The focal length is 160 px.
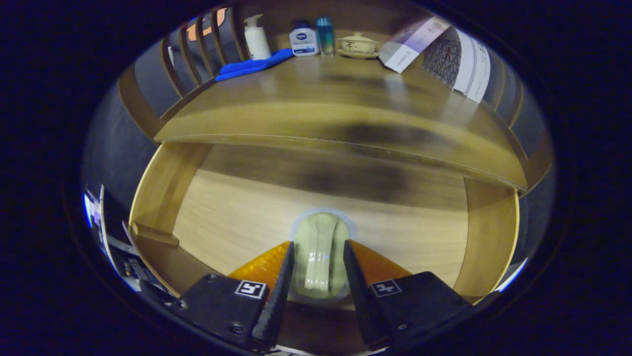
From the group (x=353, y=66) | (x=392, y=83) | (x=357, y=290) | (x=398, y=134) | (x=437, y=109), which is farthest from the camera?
(x=353, y=66)

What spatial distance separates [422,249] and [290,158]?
233 mm

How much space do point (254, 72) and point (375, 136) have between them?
27.8cm

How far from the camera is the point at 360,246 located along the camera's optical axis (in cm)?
12.2

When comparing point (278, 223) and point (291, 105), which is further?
point (278, 223)

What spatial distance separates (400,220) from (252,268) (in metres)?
0.17

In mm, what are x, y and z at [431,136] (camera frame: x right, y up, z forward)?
(87, 39, 97)

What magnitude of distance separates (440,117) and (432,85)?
0.13 m

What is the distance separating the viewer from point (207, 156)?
24.7 centimetres

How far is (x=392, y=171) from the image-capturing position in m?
0.21

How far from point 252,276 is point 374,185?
0.584 ft

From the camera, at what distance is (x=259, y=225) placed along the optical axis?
0.593 ft

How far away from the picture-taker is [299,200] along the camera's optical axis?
0.20 meters

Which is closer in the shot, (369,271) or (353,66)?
(369,271)

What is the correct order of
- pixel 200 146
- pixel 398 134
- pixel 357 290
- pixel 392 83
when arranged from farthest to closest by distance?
pixel 200 146, pixel 392 83, pixel 398 134, pixel 357 290

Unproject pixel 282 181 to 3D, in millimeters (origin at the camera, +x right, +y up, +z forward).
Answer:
(-51, -2, 211)

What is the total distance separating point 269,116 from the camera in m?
0.12

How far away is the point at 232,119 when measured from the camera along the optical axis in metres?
0.13

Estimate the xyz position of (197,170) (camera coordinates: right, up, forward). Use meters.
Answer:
(-0.233, 0.020, 0.233)

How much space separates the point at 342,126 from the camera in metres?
0.10

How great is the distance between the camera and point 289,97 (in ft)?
0.45

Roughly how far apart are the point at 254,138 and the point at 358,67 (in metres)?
0.22
